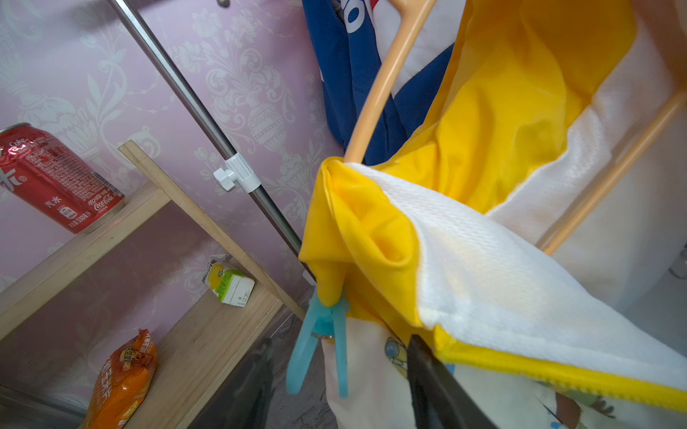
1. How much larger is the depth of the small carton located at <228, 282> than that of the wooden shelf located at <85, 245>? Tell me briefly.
5.7 inches more distance.
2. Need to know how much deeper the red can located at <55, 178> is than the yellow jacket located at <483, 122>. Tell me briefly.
The gap is 4.4 inches.
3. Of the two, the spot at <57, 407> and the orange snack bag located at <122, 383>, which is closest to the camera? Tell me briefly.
the orange snack bag located at <122, 383>
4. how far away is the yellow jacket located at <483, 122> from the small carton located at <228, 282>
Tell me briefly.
Looks like 15.4 inches.
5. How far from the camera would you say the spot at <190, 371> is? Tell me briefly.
The spot at <190, 371> sits about 14.3 inches away.
